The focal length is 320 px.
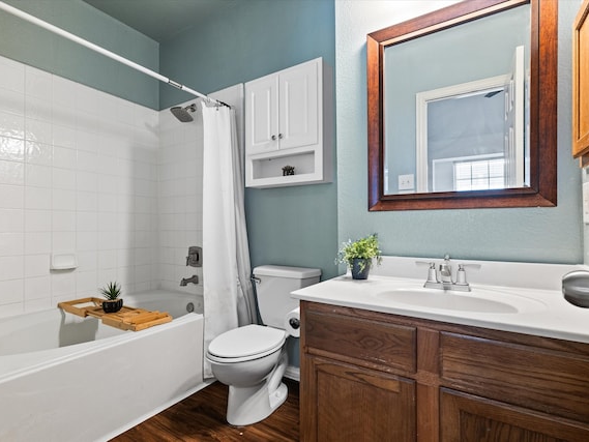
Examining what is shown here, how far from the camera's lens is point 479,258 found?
140 centimetres

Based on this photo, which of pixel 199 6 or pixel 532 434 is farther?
pixel 199 6

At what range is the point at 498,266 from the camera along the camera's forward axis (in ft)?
4.38

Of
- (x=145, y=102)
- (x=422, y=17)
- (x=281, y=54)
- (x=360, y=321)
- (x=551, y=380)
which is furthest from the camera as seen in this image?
(x=145, y=102)

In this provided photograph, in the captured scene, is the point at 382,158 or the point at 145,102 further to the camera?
the point at 145,102

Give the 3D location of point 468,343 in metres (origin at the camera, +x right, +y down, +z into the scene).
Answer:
(0.52, 0.36, 0.97)

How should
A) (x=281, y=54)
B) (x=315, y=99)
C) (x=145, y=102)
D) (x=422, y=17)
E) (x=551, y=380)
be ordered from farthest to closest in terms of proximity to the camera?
(x=145, y=102), (x=281, y=54), (x=315, y=99), (x=422, y=17), (x=551, y=380)

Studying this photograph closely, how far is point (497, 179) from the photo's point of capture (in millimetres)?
1375

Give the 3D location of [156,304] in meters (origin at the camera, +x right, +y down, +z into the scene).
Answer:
(-1.13, 0.69, 2.60)

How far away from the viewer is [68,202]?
2.28 meters

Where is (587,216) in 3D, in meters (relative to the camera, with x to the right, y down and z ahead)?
(1.02, -0.01, 1.15)

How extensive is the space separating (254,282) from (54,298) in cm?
137

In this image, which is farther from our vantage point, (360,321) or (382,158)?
(382,158)

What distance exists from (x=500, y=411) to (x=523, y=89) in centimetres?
119

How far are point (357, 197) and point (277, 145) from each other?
0.65 metres

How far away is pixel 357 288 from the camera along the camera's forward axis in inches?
53.6

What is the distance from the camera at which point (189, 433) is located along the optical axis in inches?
64.1

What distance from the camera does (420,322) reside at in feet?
3.44

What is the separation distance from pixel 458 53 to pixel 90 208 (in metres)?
2.57

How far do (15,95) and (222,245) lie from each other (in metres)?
1.63

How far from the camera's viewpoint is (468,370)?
0.97m

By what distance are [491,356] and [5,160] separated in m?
2.69

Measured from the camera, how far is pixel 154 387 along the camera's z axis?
1.80 meters
